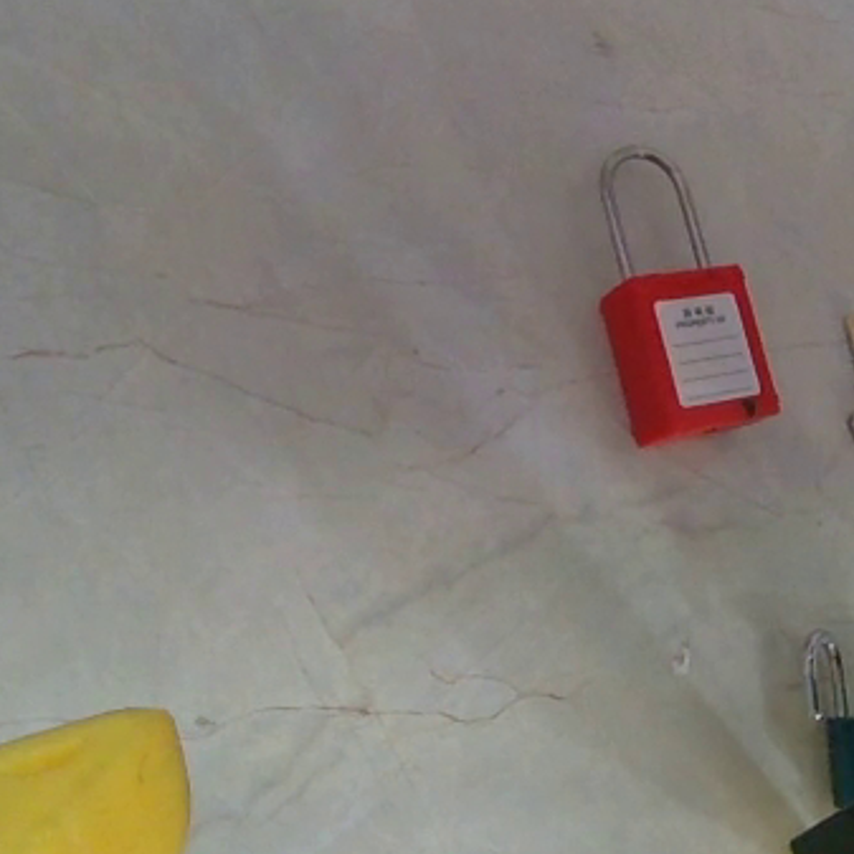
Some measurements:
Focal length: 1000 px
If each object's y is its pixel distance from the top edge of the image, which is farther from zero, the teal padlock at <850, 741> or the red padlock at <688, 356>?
The teal padlock.
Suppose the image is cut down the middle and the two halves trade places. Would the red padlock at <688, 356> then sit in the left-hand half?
Yes.
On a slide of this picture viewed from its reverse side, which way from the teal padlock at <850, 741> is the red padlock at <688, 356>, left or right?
Right.
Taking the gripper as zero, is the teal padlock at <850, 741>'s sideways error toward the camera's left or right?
Right.
